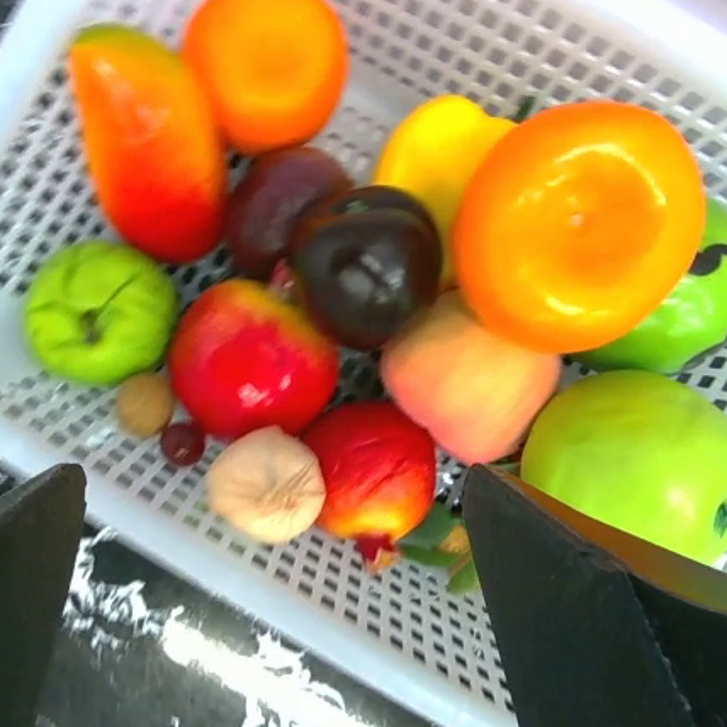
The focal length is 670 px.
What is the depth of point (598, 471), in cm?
23.9
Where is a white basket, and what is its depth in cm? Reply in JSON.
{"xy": [4, 197], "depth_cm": 26.9}
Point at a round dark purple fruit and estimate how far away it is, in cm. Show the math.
Location: (286, 180)
Opposite edges: (229, 253), (324, 151)
Size in pixels = sqrt((324 - 229)^2 + (253 - 151)^2) = 139 px
Physical size ≈ 6.2 cm
Depth = focal length * physical size / size in pixels = 670 * 6.2 / 139 = 29.9 cm
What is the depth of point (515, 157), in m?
0.218
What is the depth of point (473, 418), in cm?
26.7
